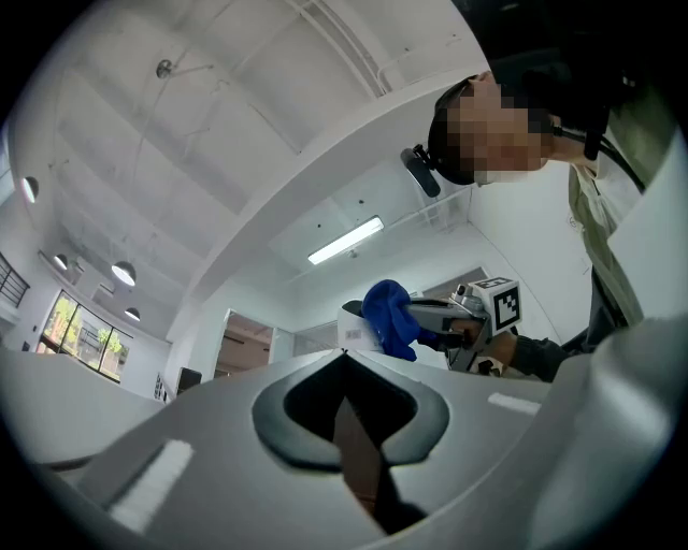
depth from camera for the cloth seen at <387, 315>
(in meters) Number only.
0.21
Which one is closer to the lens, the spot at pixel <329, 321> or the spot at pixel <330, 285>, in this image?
spot at pixel <329, 321>
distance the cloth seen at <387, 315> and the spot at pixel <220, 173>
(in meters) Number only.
2.89
